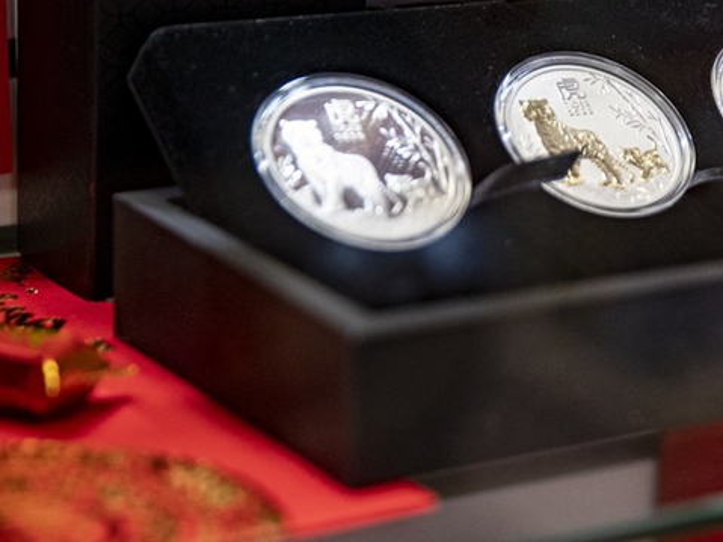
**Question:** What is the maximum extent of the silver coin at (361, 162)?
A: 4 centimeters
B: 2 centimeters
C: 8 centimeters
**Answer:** A: 4 centimeters

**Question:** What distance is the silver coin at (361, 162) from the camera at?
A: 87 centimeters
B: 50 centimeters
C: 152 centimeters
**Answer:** B: 50 centimeters

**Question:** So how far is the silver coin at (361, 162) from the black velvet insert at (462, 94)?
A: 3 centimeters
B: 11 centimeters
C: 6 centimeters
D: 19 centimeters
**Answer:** A: 3 centimeters

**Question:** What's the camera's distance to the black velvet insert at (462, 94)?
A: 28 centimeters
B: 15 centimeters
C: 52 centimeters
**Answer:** C: 52 centimeters

